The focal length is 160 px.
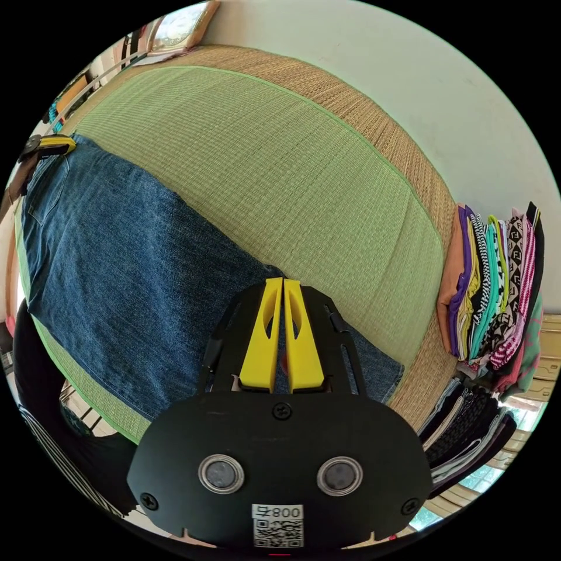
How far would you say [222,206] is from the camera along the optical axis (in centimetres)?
19.2

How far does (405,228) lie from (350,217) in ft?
0.482

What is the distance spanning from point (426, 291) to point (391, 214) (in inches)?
7.56

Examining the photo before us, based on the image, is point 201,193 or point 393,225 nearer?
point 201,193

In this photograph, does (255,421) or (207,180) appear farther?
(207,180)

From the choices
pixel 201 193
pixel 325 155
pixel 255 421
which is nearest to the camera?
pixel 255 421

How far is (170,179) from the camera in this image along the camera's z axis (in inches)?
6.74

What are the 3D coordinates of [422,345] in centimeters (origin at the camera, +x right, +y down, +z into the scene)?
(34.2, 14.6, 29.5)

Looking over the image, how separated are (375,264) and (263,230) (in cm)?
18.6

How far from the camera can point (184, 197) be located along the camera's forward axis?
6.98 inches

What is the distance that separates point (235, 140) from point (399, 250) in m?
0.342

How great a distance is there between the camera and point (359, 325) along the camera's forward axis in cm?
23.7

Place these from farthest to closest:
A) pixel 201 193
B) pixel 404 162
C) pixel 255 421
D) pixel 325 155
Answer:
pixel 404 162 → pixel 325 155 → pixel 201 193 → pixel 255 421

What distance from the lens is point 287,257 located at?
21.1cm

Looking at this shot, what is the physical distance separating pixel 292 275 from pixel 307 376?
157mm

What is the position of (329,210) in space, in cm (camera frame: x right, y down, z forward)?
(7.1, -11.2, 22.6)

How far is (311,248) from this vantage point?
0.717 feet

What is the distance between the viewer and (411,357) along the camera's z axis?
28.0 centimetres

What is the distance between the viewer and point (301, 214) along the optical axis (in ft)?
0.709

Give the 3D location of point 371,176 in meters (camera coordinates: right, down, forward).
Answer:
(0.172, -0.208, 0.247)

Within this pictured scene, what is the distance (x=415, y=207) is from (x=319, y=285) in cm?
31.8

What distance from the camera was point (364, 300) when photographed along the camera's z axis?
238 millimetres
